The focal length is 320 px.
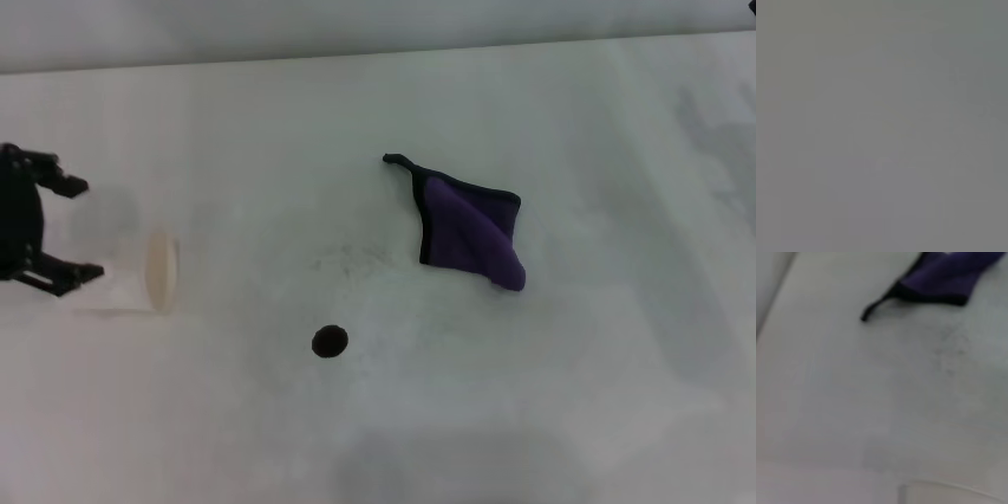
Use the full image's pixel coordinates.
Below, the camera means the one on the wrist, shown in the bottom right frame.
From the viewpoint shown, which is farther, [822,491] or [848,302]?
[848,302]

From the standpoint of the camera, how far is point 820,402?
39.0 cm

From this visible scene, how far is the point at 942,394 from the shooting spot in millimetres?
361

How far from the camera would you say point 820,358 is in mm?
423

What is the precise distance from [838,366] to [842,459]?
4.80 inches

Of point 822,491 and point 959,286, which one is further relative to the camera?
point 959,286

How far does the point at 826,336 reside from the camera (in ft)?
1.440

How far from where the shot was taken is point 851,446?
354 mm

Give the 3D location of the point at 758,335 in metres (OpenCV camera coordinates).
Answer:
(-0.183, -0.064, 0.473)

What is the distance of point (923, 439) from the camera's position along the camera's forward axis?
1.120 feet

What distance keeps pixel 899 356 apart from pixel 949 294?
0.349ft

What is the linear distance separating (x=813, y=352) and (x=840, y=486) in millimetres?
184

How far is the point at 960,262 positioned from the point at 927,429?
0.225 meters

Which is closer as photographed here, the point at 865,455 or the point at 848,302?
the point at 865,455

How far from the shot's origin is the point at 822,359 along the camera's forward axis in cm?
42.2

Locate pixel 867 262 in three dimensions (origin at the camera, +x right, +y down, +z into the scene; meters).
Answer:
(-0.022, -0.175, 0.487)

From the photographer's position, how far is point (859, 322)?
1.436ft

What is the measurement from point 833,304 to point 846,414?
17.7 centimetres

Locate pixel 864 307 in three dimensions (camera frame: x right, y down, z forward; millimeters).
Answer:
(-25, -99, 449)

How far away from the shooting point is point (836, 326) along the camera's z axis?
444 mm

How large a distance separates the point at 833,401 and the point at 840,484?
99mm
